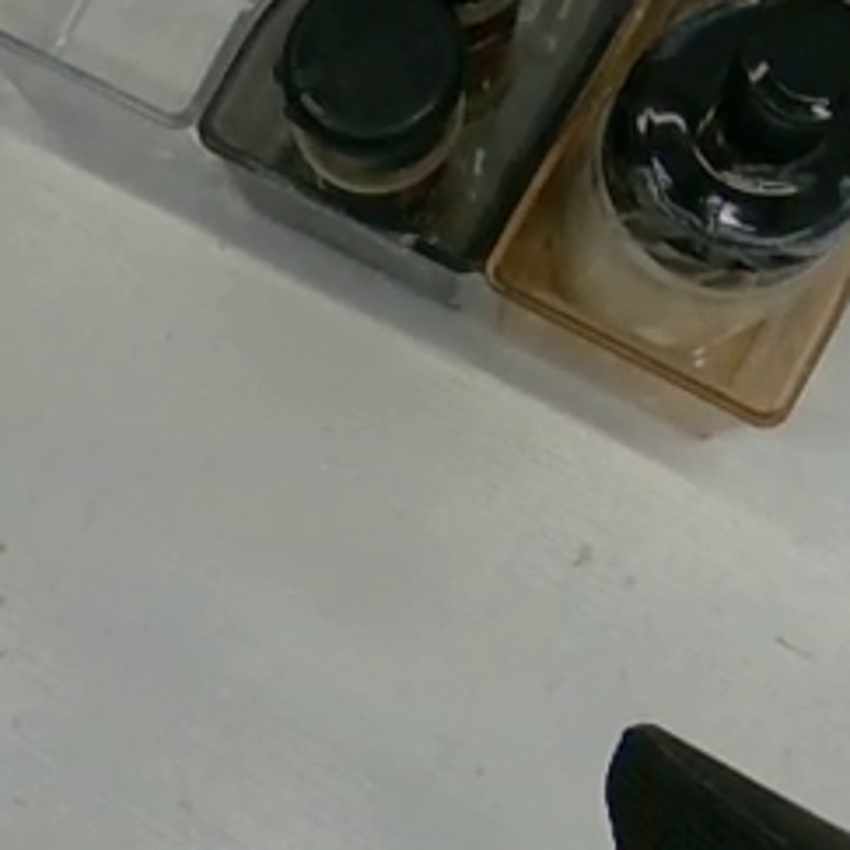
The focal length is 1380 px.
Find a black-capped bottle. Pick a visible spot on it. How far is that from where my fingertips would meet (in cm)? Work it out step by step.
Where the fingertips would meet: pixel (238, 726), depth ≈ 14.9 cm
Black-capped bottle: pixel (739, 169), depth ≈ 27.5 cm
Ahead = object depth − fingertip depth = 27.5 − 14.9 = 12.6 cm
Right of the fingertips ≈ 9.9 cm
Down from the fingertips ≈ -9.6 cm
Total distance = √(ahead² + right² + down²) = √(12.6² + 9.9² + (-9.6)²) = 18.7 cm
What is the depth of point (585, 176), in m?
0.323
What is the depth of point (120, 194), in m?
0.413
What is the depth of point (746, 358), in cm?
32.7
